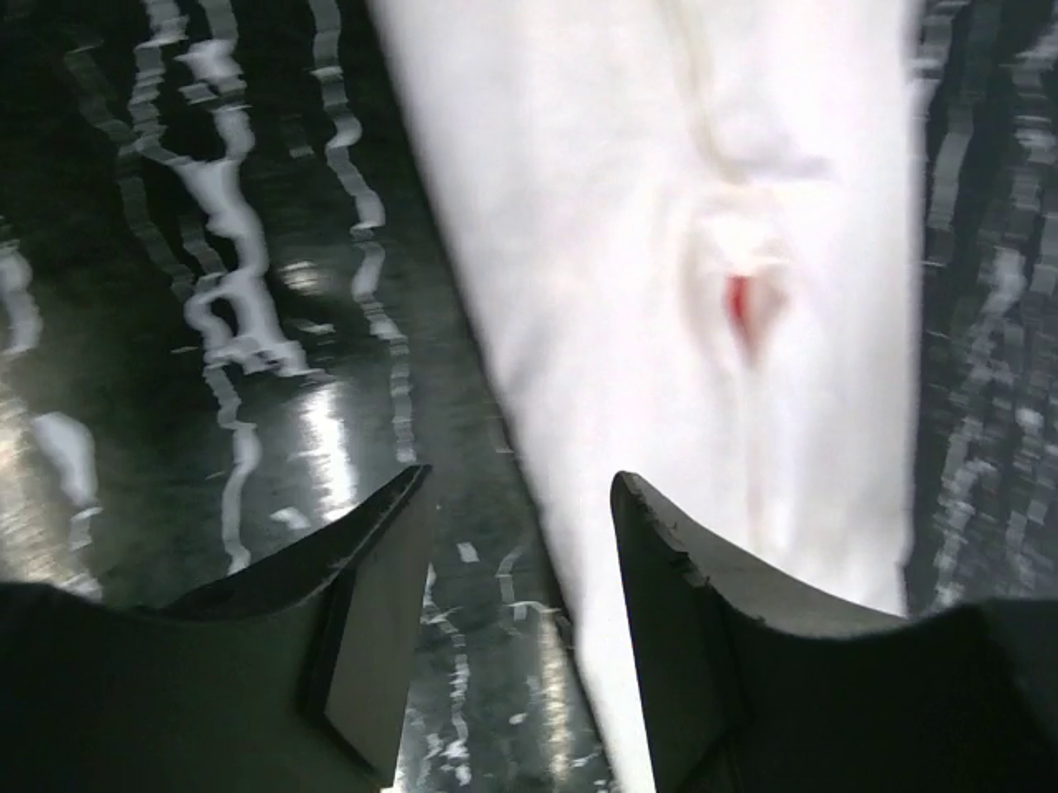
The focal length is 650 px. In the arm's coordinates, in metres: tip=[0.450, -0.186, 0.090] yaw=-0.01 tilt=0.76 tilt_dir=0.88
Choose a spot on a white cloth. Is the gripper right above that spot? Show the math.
White cloth: pixel (625, 156)
Going straight down, the gripper lands at: (400, 397)
Gap right in the picture ≈ 0.079 m
Gap up in the picture ≈ 0.078 m
Picture right, in the arm's axes = (cos(yaw), sin(yaw)) = (cos(-0.01), sin(-0.01)) = (1.000, -0.010)
Picture up, in the arm's axes = (-sin(yaw), cos(yaw)) = (0.010, 1.000)
Move = gap right * picture right + gap up * picture up = 0.079 * (1.000, -0.010) + 0.078 * (0.010, 1.000) = (0.080, 0.077) m
New position = tip + move = (0.450, -0.186) + (0.080, 0.077) = (0.530, -0.109) m
Length of the move = sqrt(0.080^2 + 0.077^2) = 0.111 m
Lined up (within 0.02 m)? 0.111 >= 0.02, so no
